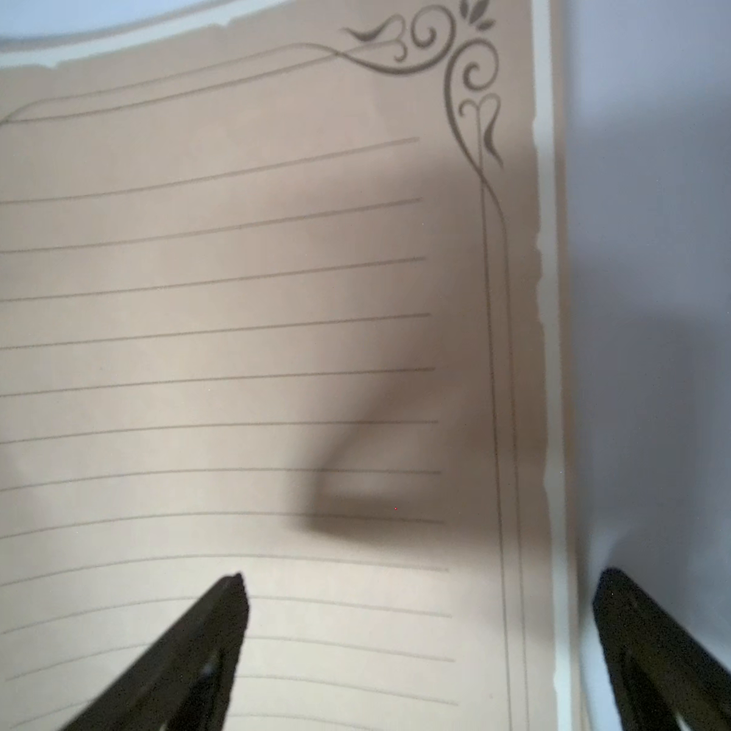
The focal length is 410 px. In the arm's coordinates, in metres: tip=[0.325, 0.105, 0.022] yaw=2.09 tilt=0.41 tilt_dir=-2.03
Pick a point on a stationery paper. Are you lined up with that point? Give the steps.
Stationery paper: pixel (198, 354)
Where the gripper would land: (422, 568)
Offset right in the picture: about -0.063 m
Offset up in the picture: about 0.050 m
Picture right, in the arm's axes = (cos(yaw), sin(yaw)) = (cos(2.09), sin(2.09)) = (-0.496, 0.868)
Picture up, in the arm's axes = (-sin(yaw), cos(yaw)) = (-0.868, -0.496)
Move = offset right * picture right + offset up * picture up = -0.063 * (-0.496, 0.868) + 0.050 * (-0.868, -0.496) = (-0.012, -0.079) m
Goal = tip + move = (0.325, 0.105) + (-0.012, -0.079) = (0.313, 0.026) m
Length of the move = sqrt((-0.012)^2 + (-0.079)^2) = 0.080 m
Lined up (within 0.02 m)? 0.080 >= 0.02, so no
